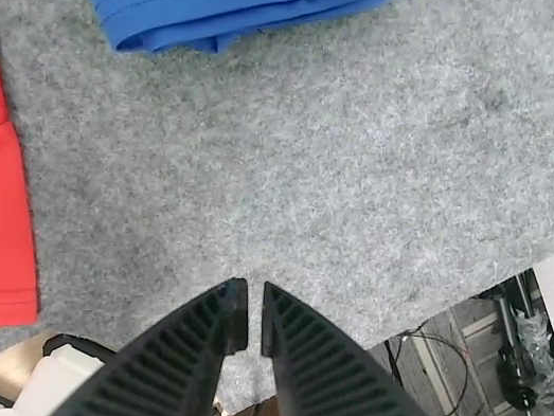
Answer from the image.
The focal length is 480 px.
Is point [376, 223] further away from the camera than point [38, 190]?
yep
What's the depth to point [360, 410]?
8.8 cm.
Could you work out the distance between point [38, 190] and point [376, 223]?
roughly 17.3 cm
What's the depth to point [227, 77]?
The camera is 23.1 cm from point [227, 77].
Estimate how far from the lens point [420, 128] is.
Roughly 25.4 cm from the viewpoint.
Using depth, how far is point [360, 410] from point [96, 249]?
18.6 cm or so.
